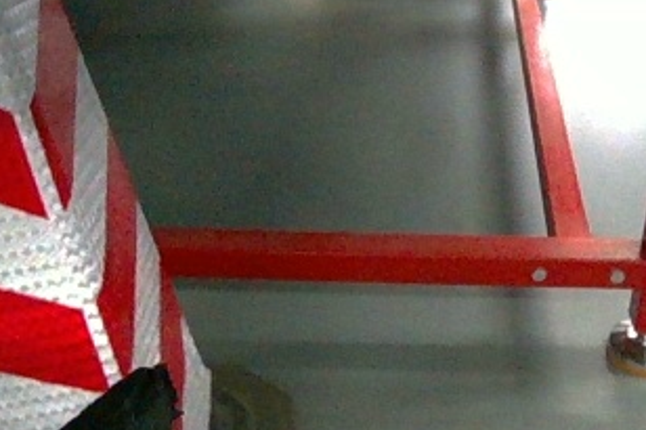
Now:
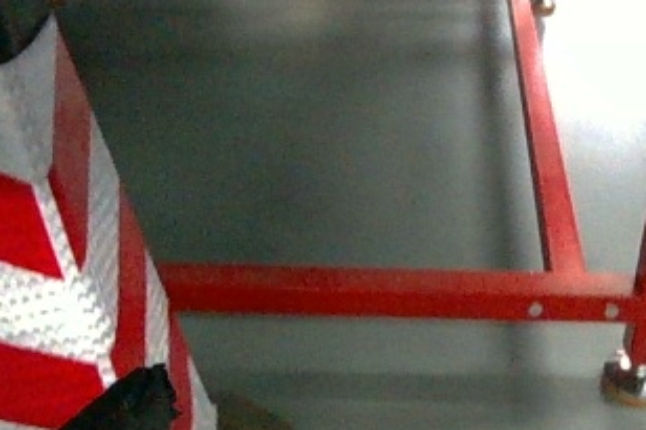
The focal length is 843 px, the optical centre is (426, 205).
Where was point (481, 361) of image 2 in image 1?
[482, 332]
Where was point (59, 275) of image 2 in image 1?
[43, 213]
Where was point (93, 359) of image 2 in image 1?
[78, 304]
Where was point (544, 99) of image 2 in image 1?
[547, 72]
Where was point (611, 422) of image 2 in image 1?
[616, 392]
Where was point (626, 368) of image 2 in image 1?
[632, 337]
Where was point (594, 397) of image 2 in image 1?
[599, 367]
